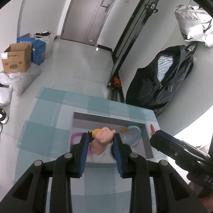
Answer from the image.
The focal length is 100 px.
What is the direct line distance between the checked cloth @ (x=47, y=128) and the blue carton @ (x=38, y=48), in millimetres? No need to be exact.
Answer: 1026
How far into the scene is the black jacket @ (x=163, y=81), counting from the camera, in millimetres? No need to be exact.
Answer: 397
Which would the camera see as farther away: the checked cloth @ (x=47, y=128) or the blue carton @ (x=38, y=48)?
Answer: blue carton
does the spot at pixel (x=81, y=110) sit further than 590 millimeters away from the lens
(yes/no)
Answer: No
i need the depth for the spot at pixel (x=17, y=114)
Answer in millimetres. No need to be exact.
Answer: 533
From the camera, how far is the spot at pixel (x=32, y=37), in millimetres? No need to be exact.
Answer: 723
